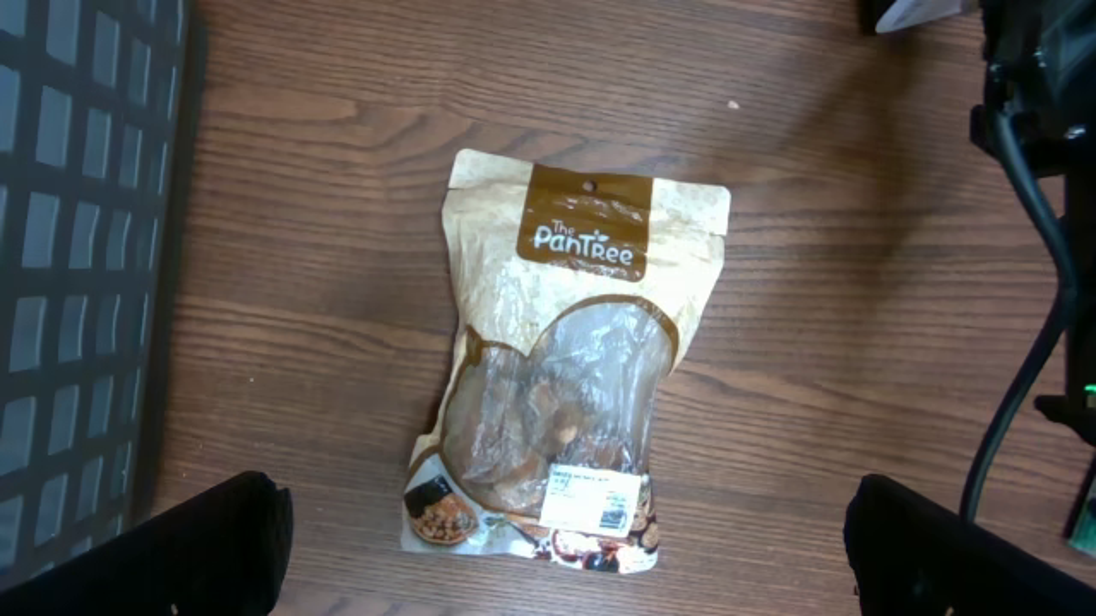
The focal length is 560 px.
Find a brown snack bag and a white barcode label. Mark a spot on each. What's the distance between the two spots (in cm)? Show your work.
Brown snack bag: at (588, 248), depth ≈ 29.7 cm
White barcode label: at (591, 495), depth ≈ 29.5 cm
Difference across the image ≈ 13.1 cm
Depth difference = 29.7 - 29.5 = 0.2 cm
Distance = √(difference across the image² + depth difference²) = √(13.1² + 0.2²) = 13.1 cm
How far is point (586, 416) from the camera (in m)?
0.297
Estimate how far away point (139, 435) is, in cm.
28.1
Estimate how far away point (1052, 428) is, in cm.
34.9
